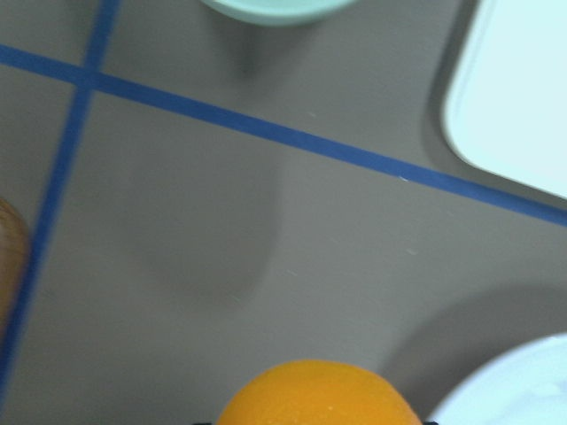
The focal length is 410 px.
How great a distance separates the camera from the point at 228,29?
23.1 centimetres

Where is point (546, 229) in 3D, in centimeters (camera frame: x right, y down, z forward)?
(16.5, 1.0, 25.8)

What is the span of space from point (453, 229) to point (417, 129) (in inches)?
2.56

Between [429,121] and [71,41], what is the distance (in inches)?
8.17

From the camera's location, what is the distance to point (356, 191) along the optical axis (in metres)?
0.245

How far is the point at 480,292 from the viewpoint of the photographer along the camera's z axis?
256 millimetres

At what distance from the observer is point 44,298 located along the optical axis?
0.231 metres

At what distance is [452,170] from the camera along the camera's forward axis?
0.249 metres

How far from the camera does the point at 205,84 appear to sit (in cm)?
23.2

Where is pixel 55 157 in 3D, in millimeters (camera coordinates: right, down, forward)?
(-126, -32, 226)

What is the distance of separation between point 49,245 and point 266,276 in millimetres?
123

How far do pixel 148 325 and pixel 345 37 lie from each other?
0.202 meters

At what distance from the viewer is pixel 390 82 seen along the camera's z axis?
241mm

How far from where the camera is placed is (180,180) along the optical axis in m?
0.234

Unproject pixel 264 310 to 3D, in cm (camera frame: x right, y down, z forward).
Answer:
(-1.1, 5.7, 24.4)

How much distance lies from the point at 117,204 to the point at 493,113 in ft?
0.742

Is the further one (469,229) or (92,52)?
(469,229)

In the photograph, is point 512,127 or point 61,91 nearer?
point 61,91

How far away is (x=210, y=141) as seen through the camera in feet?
0.769

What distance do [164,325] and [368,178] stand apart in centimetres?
14.8

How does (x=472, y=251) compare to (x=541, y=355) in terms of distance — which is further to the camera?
(x=472, y=251)
